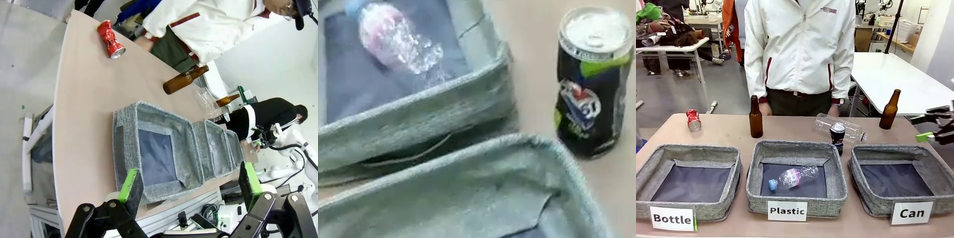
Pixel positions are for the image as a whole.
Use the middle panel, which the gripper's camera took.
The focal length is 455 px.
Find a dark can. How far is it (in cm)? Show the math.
Pixel: (592, 82)
Edges: (557, 80), (626, 86)
Size in the image = √((626 - 557)² + (86 - 80)²) = 69 px
Physical size ≈ 5.4 cm
Depth = focal length · physical size / size in the image = 455 · 5.4 / 69 = 35.6 cm
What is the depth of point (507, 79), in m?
0.377
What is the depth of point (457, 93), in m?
0.357
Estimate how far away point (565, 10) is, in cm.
53.5
